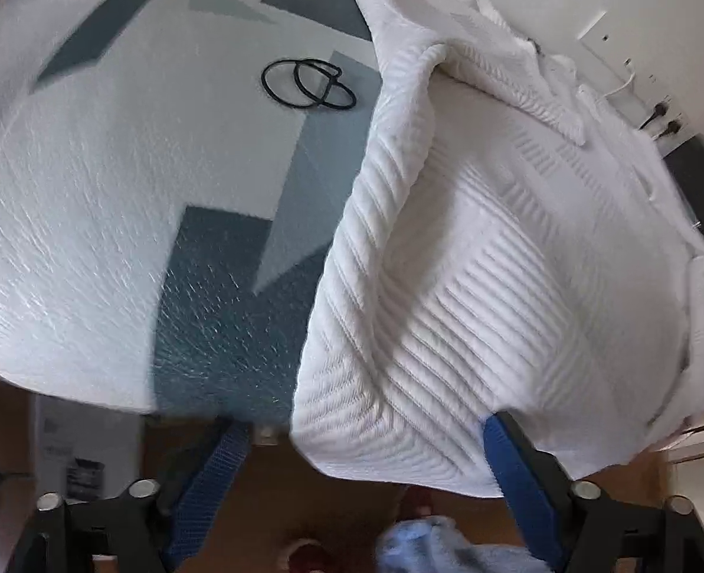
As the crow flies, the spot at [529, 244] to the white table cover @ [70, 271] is 16 cm.
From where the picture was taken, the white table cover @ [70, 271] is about 9 cm away.
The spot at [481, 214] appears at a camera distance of 13 cm.
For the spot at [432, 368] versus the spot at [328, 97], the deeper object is the spot at [328, 97].
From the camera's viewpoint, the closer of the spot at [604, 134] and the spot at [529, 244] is the spot at [529, 244].
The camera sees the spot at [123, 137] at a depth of 11 cm.
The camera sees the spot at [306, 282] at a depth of 12 cm.
